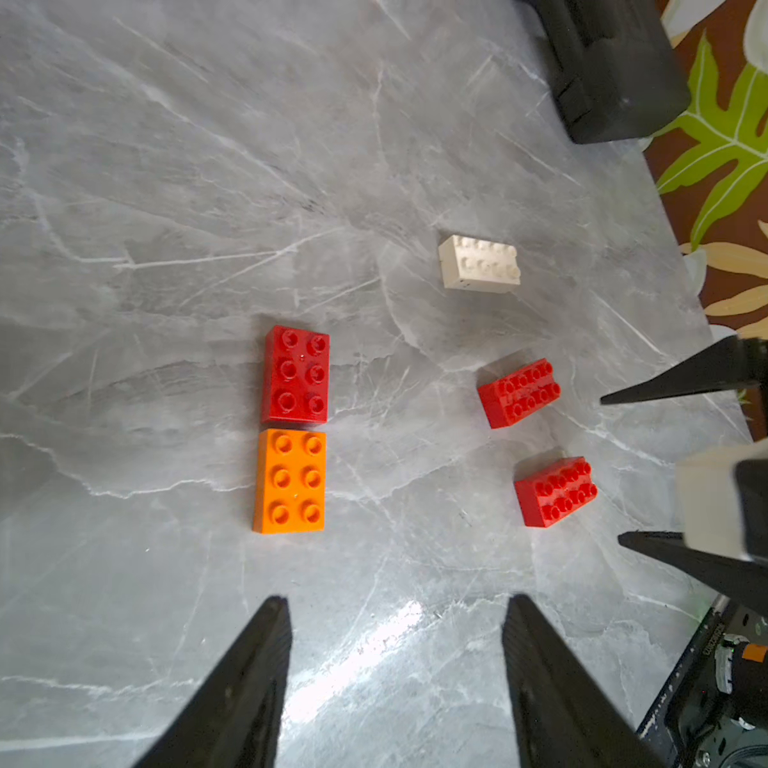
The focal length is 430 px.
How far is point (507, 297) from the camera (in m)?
0.365
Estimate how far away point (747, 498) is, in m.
0.138
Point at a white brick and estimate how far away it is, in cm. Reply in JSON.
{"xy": [477, 262], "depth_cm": 32.5}
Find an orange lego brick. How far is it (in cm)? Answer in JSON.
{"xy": [290, 505], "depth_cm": 21.6}
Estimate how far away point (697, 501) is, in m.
0.152
